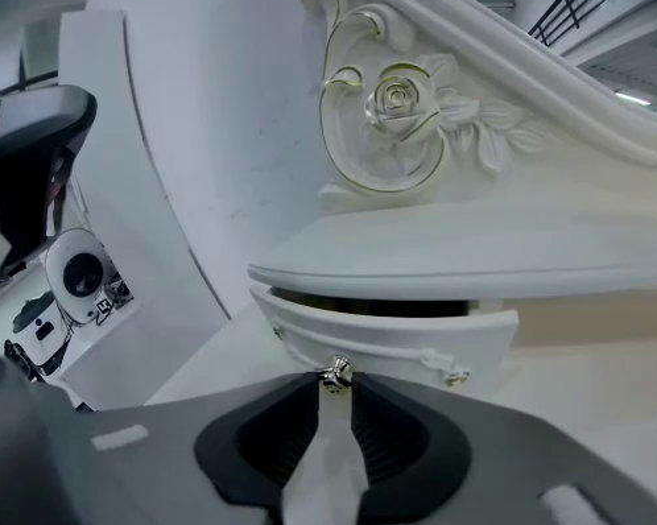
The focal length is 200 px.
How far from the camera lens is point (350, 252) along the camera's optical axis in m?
0.13

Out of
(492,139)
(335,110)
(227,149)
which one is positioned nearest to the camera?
(492,139)

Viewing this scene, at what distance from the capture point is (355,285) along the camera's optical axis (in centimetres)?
9.8

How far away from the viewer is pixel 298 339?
126mm

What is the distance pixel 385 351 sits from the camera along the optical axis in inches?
3.92

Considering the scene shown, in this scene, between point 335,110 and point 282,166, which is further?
point 282,166

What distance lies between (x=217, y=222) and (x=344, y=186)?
40.0 centimetres

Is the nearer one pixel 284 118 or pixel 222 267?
pixel 284 118

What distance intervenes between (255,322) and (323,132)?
239 mm

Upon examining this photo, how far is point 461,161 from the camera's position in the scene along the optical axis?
145 mm

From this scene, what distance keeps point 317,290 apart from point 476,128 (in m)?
0.18

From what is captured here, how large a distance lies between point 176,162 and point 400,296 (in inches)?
25.51

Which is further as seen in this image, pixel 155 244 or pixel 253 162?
pixel 155 244

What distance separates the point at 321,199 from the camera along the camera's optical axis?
23.1cm

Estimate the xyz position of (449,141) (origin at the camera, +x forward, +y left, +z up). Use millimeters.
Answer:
(141, -102, 106)

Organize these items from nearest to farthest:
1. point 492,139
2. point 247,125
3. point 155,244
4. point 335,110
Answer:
point 492,139 → point 335,110 → point 247,125 → point 155,244

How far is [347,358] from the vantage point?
112 millimetres

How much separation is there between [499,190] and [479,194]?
0.02 metres

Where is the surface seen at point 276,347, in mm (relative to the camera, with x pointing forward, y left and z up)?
(196, 56, -90)

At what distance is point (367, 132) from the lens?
0.17 meters

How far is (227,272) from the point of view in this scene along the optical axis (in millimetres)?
570

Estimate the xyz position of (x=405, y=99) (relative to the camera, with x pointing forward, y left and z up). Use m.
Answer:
(0.127, -0.059, 0.130)

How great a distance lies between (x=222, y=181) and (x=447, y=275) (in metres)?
0.45
